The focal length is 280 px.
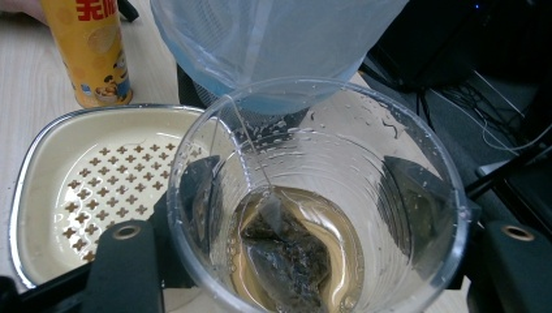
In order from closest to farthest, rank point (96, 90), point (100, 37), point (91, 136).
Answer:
point (91, 136)
point (100, 37)
point (96, 90)

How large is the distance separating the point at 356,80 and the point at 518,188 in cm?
73.8

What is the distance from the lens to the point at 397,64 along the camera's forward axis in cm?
173.4

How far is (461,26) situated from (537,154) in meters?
0.816

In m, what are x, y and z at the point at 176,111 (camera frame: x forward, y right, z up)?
(0.240, -0.084, 0.038)

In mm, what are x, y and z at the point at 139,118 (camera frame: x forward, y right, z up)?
(233, -112, 32)

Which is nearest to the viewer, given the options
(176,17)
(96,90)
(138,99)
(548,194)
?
(176,17)

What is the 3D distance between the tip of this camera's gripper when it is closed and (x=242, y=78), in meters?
0.179

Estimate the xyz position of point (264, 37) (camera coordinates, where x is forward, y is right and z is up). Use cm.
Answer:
(22.3, -0.8, 9.4)

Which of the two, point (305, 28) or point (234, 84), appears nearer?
point (305, 28)

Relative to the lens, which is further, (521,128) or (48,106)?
(521,128)

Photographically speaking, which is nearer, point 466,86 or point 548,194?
point 548,194

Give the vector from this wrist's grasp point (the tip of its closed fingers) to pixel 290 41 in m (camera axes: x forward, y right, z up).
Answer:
(0.117, 0.004, 0.100)

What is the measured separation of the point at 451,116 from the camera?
182.7cm

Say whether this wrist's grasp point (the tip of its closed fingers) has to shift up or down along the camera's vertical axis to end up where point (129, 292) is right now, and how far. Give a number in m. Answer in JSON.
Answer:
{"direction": "down", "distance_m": 0.018}

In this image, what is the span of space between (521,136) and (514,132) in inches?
1.84

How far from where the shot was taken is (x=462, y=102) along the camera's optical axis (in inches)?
77.54

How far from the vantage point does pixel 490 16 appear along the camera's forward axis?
4.462 ft

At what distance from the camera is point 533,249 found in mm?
61

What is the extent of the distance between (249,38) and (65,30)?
0.642ft

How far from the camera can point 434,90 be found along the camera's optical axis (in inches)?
77.00

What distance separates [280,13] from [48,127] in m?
0.183

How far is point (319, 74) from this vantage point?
277 mm

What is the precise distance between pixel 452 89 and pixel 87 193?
236.5cm

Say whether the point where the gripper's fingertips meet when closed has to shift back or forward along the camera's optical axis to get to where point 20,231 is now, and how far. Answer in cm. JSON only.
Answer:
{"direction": "forward", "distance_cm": 4.7}

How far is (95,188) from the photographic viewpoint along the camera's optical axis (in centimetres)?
20.7

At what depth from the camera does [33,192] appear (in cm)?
17.6
